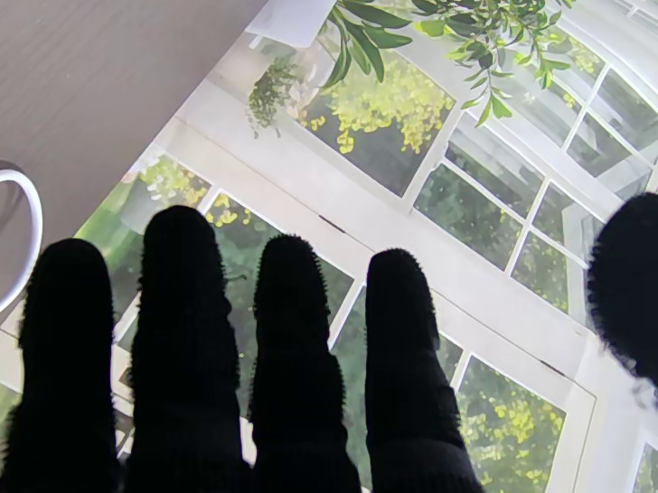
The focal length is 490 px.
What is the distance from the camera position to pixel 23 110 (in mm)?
265

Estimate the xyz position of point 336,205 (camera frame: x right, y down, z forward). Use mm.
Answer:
(8, -52, 639)

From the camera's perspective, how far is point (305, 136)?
25.13 inches

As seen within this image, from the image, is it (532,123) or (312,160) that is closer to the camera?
(312,160)

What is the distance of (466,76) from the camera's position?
2.507ft

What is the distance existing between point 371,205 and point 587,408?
403mm

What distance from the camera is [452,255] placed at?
2.262 feet

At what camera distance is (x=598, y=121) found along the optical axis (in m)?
0.852

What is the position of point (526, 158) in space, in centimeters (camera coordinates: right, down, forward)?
(28.7, -13.0, 77.7)

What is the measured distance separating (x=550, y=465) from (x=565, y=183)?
0.404 meters

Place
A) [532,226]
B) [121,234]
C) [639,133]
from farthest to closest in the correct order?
[639,133]
[532,226]
[121,234]

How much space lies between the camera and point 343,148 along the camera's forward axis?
2.157 feet

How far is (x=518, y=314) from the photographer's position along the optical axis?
0.706 meters

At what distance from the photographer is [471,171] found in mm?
733

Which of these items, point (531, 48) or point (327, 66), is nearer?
point (327, 66)

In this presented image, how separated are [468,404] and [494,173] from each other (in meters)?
0.328

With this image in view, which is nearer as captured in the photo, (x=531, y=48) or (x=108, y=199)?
(x=108, y=199)

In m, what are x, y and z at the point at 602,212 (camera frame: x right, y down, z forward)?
(0.411, -0.050, 0.811)

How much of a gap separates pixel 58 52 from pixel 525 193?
26.03 inches

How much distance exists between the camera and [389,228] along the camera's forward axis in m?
0.662

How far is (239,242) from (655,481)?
65.2 centimetres

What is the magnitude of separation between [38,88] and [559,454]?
710 millimetres

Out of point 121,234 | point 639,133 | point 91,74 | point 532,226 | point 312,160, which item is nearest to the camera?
point 91,74
